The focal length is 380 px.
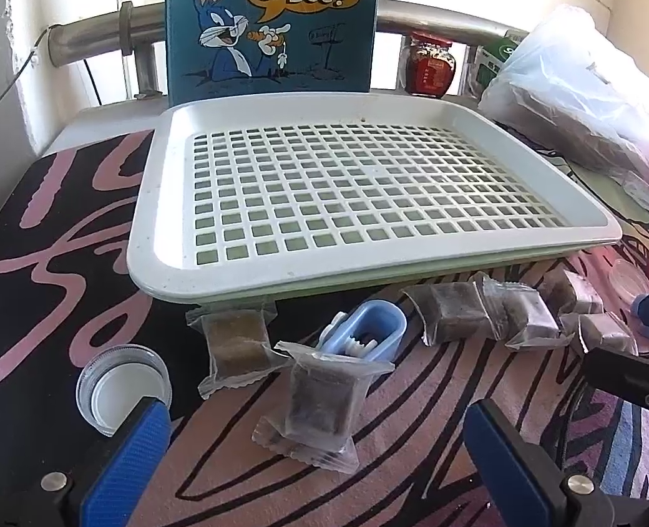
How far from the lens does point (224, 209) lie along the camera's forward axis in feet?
0.74

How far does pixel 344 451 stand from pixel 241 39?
44.3 cm

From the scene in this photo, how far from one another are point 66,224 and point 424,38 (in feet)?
1.72

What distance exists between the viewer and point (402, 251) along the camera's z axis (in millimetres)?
162

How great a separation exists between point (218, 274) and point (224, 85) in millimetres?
361

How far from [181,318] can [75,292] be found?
68 mm

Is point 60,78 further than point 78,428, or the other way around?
point 60,78

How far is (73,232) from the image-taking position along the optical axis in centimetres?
21.7

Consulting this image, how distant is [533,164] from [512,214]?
82 mm

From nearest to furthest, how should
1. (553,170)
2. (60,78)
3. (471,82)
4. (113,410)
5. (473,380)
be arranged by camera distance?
(113,410), (473,380), (553,170), (60,78), (471,82)

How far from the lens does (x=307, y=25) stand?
406 mm

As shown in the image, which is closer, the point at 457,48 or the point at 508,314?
the point at 508,314

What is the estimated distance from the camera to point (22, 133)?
1.064ft

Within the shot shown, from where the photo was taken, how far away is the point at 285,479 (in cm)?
12.0

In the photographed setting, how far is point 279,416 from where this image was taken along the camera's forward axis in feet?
0.46

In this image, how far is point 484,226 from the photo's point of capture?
0.774ft

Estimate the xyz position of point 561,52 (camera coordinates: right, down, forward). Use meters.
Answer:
(0.307, -0.281, 0.372)

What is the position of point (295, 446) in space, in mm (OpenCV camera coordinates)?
(-11, 67, 130)

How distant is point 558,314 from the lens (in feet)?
0.63

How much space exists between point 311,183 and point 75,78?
50.9cm

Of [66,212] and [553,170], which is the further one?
[553,170]

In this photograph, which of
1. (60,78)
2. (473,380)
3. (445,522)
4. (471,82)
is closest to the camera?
(445,522)

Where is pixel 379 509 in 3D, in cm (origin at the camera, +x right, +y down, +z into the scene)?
(2.0, 8.5, 11.3)
